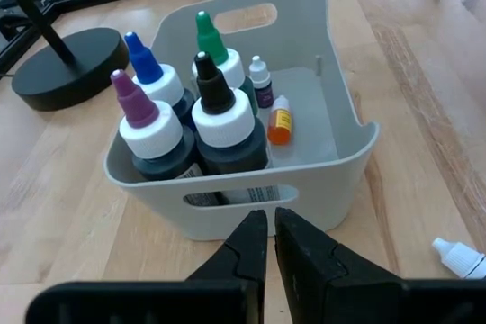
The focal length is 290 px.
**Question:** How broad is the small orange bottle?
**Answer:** 20 mm

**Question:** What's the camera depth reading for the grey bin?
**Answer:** 219 mm

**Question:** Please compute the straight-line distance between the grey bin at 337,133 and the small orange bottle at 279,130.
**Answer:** 44 mm

